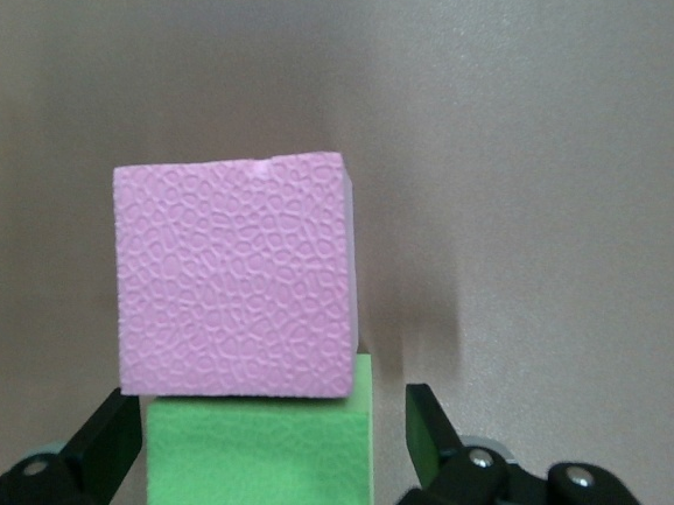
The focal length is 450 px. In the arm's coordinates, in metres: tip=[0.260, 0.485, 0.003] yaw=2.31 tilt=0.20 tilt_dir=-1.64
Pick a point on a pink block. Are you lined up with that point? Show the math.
Pink block: at (237, 260)
Spot straight below the gripper: (273, 391)
Offset right in the picture ≈ 0.002 m
Offset up in the picture ≈ 0.050 m
Picture right, in the arm's axes = (cos(yaw), sin(yaw)) = (cos(2.31), sin(2.31)) = (-0.674, 0.739)
Picture up, in the arm's axes = (-sin(yaw), cos(yaw)) = (-0.739, -0.674)
Move = offset right · picture right + offset up · picture up = 0.002 · (-0.674, 0.739) + 0.050 · (-0.739, -0.674) = (-0.038, -0.032) m
New position = tip + move = (0.260, 0.485) + (-0.038, -0.032) = (0.222, 0.453) m
Distance to move = √((-0.038)² + (-0.032)²) = 0.050 m
Lined up (within 0.02 m)? 0.050 ≥ 0.02, so no
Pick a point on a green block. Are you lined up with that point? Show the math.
Green block: at (222, 451)
Spot straight below the gripper: (273, 391)
Offset right in the picture ≈ -0.004 m
Offset up in the picture ≈ 0.000 m
Picture right, in the arm's axes = (cos(yaw), sin(yaw)) = (cos(2.31), sin(2.31)) = (-0.674, 0.739)
Picture up, in the arm's axes = (-sin(yaw), cos(yaw)) = (-0.739, -0.674)
Move = offset right · picture right + offset up · picture up = -0.004 · (-0.674, 0.739) + 0.000 · (-0.739, -0.674) = (0.003, -0.003) m
New position = tip + move = (0.260, 0.485) + (0.003, -0.003) = (0.263, 0.482) m
Distance to move = √(0.003² + (-0.003)²) = 0.004 m
Lined up (within 0.02 m)? 0.004 < 0.02, so yes
